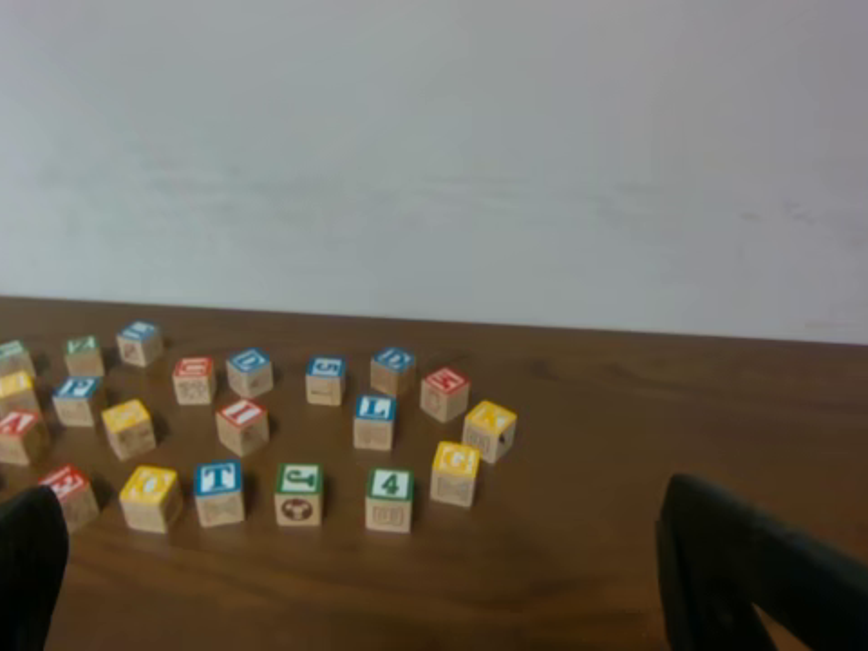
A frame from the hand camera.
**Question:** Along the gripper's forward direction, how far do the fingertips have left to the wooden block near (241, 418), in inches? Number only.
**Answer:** 12.2

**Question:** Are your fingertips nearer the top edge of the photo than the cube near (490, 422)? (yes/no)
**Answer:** no

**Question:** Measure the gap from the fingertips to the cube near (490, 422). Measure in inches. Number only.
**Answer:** 14.6

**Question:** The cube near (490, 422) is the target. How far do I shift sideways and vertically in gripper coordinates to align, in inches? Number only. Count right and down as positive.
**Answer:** 4.1, 7.3

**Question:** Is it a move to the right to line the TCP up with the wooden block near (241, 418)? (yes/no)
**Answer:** no

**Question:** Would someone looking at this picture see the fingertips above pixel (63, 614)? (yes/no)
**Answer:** yes

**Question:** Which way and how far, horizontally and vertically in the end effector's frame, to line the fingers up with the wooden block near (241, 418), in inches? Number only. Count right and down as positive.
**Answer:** -3.4, 7.3

